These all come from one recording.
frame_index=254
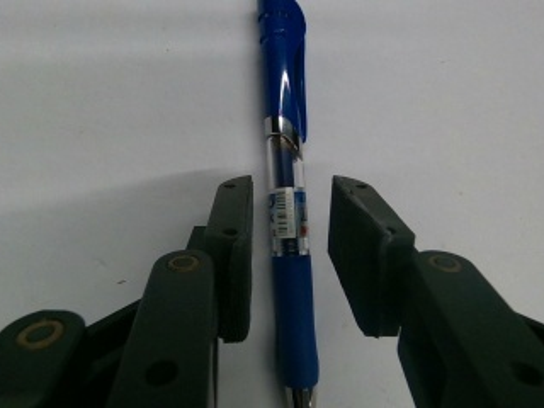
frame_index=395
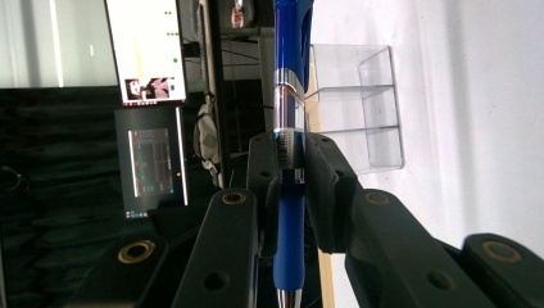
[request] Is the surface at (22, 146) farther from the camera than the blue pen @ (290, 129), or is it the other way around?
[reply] the surface at (22, 146)
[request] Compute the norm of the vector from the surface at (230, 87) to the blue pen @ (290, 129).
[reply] 1921 mm
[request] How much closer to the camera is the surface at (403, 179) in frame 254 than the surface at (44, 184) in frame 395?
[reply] 1863 mm
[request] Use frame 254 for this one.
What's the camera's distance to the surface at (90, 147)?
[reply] 105 mm
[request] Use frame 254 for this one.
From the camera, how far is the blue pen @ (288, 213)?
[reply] 101 mm
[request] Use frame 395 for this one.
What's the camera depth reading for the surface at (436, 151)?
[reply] 238 mm
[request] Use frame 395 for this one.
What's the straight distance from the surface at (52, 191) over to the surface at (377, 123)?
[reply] 2440 mm
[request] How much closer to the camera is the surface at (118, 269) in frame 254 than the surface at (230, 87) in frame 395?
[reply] 1841 mm
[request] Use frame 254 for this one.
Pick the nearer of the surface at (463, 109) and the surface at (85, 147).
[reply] the surface at (85, 147)
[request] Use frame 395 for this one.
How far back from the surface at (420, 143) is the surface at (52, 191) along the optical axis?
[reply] 1750 mm
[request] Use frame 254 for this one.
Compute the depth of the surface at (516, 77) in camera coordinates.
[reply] 159 mm
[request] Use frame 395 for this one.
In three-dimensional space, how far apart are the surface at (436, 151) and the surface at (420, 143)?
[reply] 19 mm
